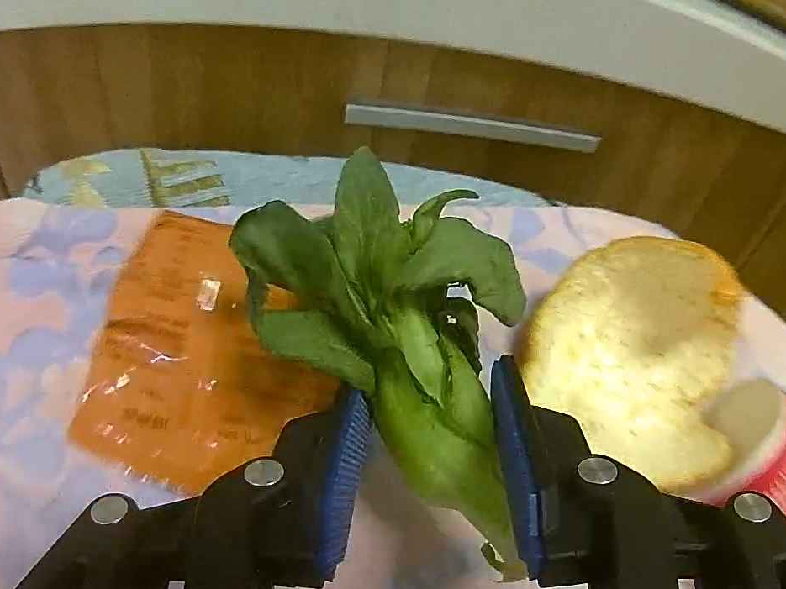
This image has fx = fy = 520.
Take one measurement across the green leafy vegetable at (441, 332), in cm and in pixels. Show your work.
Physical size ≈ 4.8 cm
Edges: (371, 405), (514, 258)
Size in pixels = √((514 − 371)² + (405 − 258)²) = 205 px
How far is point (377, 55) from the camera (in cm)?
23.6
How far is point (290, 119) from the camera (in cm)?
25.6
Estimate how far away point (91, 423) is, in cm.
12.0
